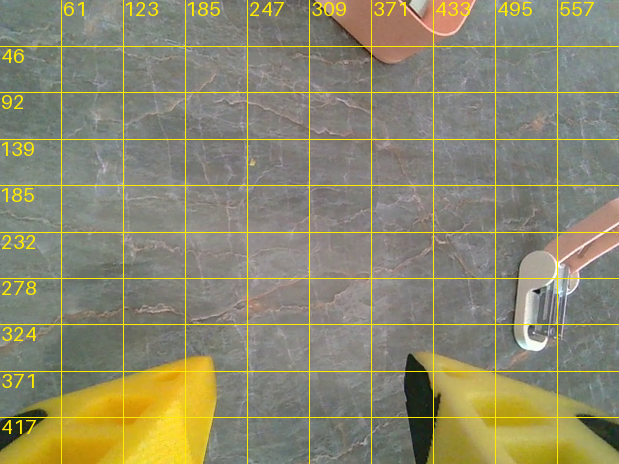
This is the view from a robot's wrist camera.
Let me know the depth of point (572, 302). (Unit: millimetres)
293 millimetres.
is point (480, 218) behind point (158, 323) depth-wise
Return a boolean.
True
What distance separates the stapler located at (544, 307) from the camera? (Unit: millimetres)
251 millimetres.
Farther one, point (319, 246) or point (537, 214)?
Point (537, 214).
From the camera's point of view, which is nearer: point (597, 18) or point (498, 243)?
Point (498, 243).
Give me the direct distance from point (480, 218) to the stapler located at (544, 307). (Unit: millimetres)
72 millimetres.
